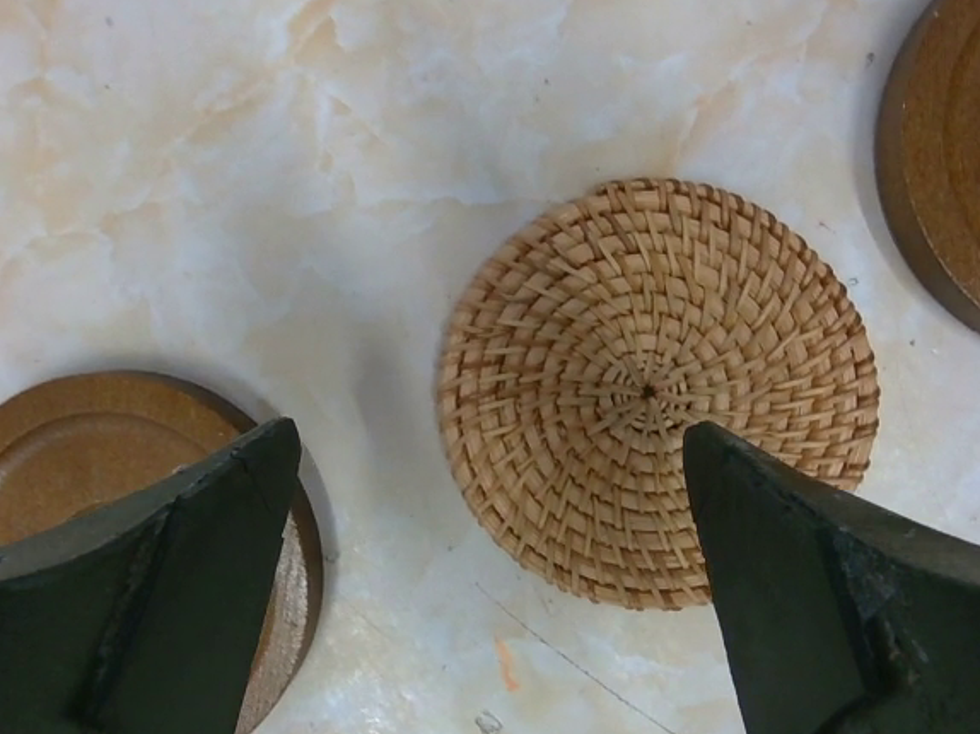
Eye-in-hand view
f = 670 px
how far is the hand from the woven coaster at (658, 391) at the finger tips -> Looks like 4.5 cm.
